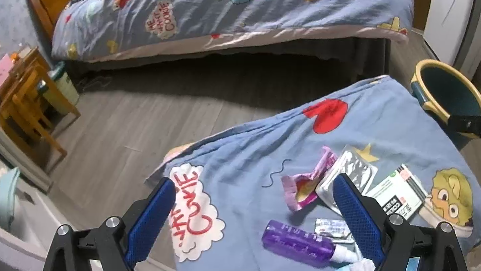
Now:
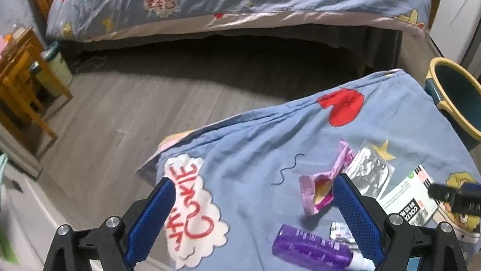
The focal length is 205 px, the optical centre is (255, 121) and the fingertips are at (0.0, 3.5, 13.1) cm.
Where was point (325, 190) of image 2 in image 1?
[308, 189]
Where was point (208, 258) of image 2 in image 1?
[207, 251]
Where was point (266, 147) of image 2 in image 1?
[256, 155]
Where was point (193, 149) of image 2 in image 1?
[194, 159]
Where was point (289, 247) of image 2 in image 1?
[275, 240]
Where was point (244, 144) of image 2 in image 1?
[237, 153]
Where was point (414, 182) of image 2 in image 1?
[396, 180]
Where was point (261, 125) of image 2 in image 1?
[251, 136]
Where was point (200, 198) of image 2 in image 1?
[200, 200]
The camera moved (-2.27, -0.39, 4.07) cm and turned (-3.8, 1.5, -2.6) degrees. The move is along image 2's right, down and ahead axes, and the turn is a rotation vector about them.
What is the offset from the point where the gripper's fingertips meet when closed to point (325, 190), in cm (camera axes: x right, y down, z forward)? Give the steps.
Match in image 1: (308, 189)
Lens distortion: too large to triangulate
Depth by eye ≈ 21.9 cm
Right of the camera ≈ 8.2 cm
Down from the camera ≈ 8.0 cm
Offset = (right, down, depth) - fingertips = (8.2, 8.0, 21.9) - (0.0, 3.5, 13.1) = (8.2, 4.5, 8.8) cm
Would closing now pinch that exact spot? no
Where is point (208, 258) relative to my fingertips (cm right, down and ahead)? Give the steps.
Match in image 1: (207, 251)
Lens distortion: large, but it has little effect on this depth
With the camera's turn undone = (207, 251) rotated by (3.8, -1.5, 2.6) degrees = (198, 231)
Shift in y = 231 - 258 = -27 px
Pixels from centre = 231 - 121 = 110 px
Depth = (focal length × move down - pixels from centre × move ahead) / shift = (205 × (-0.39) - 110 × 4.07) / (-27) = (-79.95 - 447.7) / (-27) = -527.65 / (-27) = 19.5 cm
Right of the camera ≈ -5.5 cm
Down from the camera ≈ 15.8 cm
Offset = (right, down, depth) - fingertips = (-5.5, 15.8, 19.5) - (0.0, 3.5, 13.1) = (-5.5, 12.3, 6.4) cm
Would closing now pinch that exact spot? no
